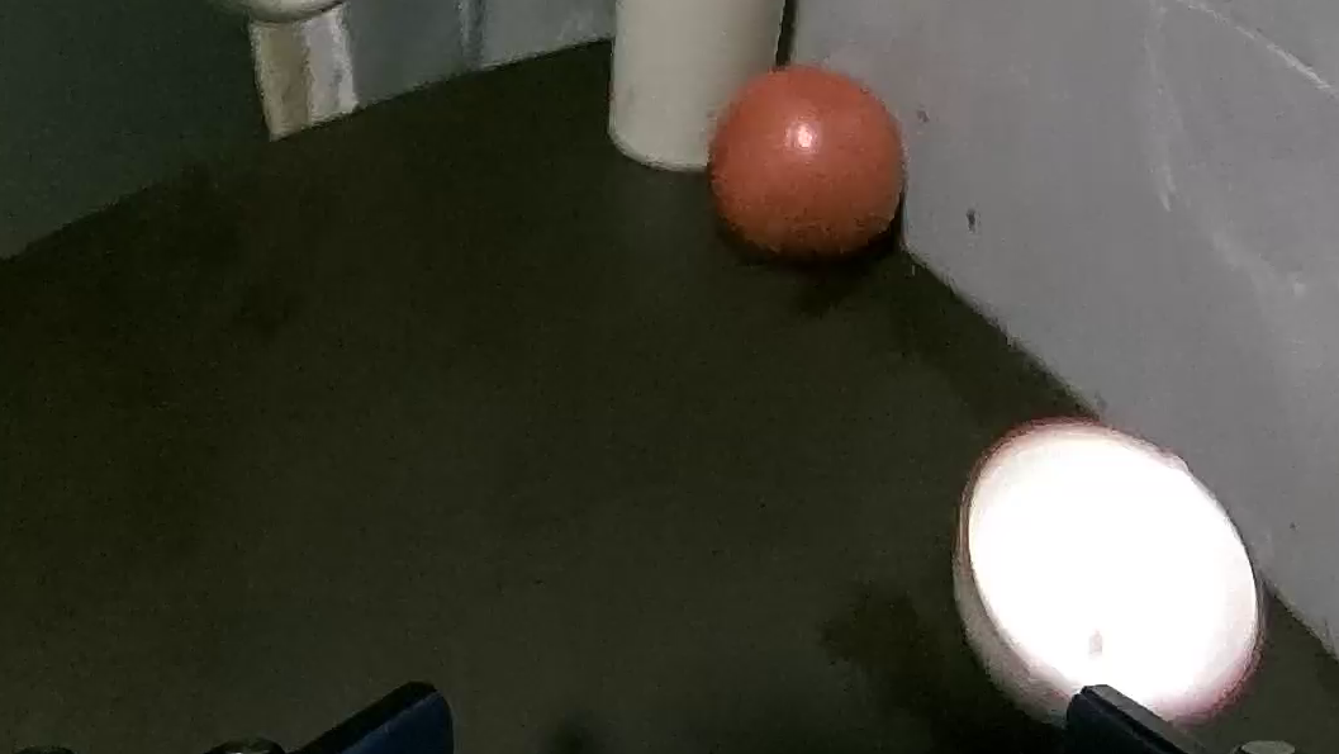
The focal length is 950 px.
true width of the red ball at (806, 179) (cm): 6.9
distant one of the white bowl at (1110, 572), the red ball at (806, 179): red ball
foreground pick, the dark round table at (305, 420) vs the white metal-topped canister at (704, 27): dark round table
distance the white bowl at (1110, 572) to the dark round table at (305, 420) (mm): 245
